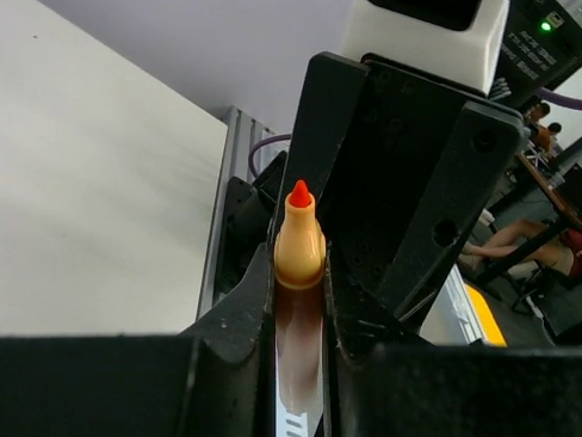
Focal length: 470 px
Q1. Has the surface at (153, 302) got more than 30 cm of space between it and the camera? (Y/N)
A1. Y

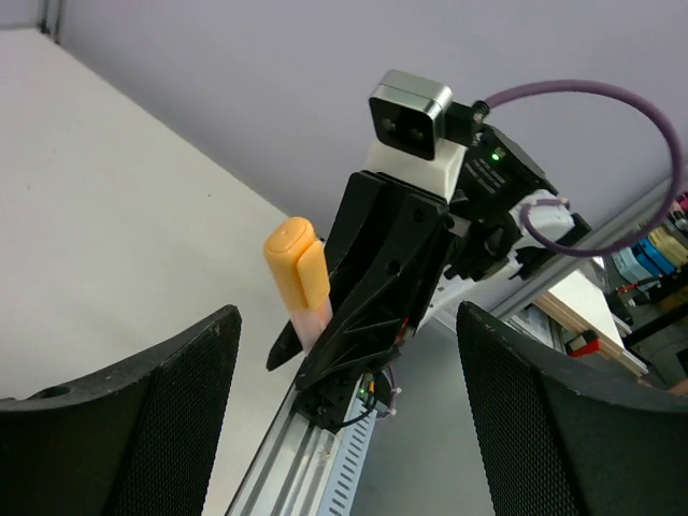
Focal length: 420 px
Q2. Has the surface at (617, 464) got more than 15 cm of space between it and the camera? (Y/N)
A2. N

